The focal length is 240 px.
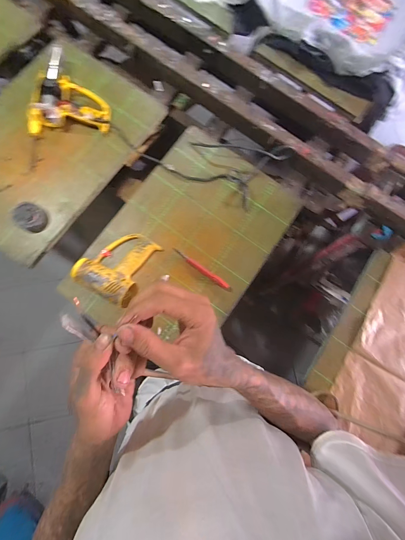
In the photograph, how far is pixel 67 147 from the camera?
67.6 centimetres

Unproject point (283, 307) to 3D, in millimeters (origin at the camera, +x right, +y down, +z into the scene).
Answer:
(486, 221, 1421)

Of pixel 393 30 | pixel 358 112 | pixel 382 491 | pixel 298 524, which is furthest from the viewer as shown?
pixel 393 30

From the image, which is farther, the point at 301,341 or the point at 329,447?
the point at 301,341

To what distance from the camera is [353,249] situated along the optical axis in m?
0.767

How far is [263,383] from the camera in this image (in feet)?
0.959

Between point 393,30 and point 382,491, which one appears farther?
point 393,30

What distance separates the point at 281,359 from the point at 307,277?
1.698 feet

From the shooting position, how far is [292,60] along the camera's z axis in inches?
30.58

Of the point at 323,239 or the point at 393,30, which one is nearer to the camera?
the point at 393,30

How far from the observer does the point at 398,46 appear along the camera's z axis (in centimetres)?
82.4

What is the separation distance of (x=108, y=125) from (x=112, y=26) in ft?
0.971

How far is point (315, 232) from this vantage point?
4.627ft

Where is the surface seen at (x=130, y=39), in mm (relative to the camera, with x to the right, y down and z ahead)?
(-209, -669, 688)

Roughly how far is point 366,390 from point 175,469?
59.3 cm

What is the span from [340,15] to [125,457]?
130.8cm

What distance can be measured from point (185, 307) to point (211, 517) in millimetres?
167

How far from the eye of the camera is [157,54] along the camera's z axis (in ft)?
2.255

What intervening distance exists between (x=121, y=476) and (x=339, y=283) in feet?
3.847

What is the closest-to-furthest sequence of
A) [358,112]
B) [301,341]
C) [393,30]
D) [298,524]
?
[298,524]
[358,112]
[393,30]
[301,341]

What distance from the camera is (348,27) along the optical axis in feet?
2.548

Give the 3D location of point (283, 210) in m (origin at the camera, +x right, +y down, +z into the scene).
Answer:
(0.227, -0.166, 0.667)

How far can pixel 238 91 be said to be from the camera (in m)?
0.773
